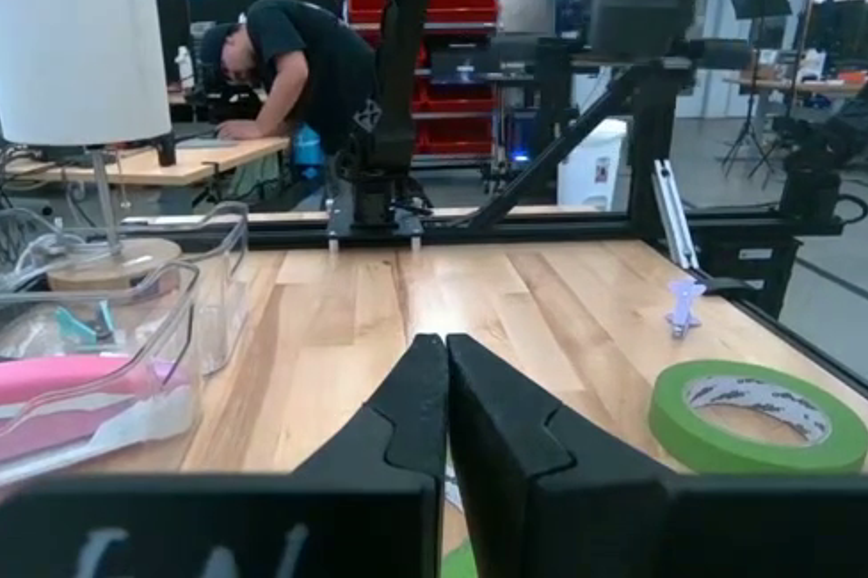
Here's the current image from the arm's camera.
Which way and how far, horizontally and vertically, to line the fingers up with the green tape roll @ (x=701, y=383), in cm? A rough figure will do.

21 centimeters right, then 17 centimeters down

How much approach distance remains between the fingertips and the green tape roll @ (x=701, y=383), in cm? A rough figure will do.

approximately 26 centimeters

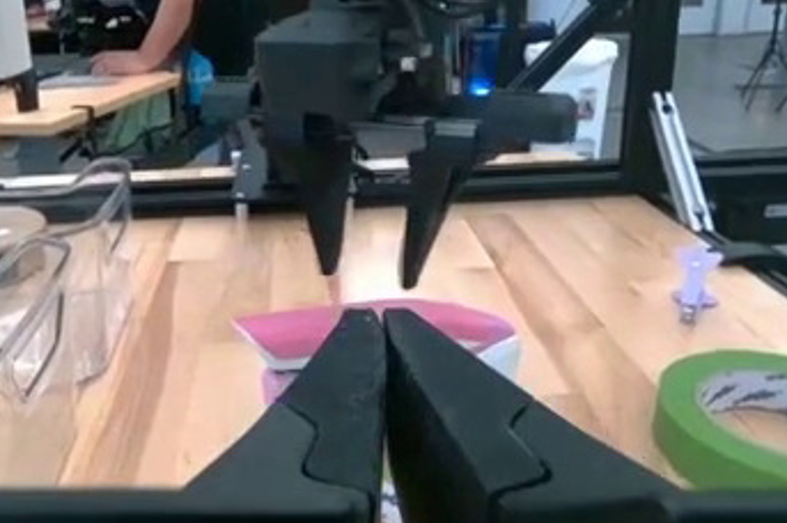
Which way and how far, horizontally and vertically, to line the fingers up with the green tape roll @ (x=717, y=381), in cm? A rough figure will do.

21 centimeters right, then 17 centimeters down

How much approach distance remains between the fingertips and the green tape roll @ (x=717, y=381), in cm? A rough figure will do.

approximately 26 centimeters

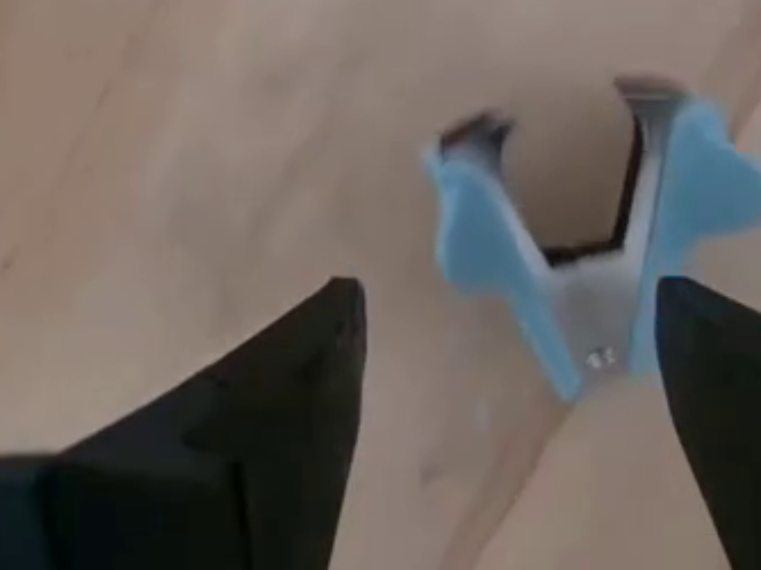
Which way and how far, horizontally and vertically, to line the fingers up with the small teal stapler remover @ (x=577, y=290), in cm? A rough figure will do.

1 centimeter right, then 0 centimeters up

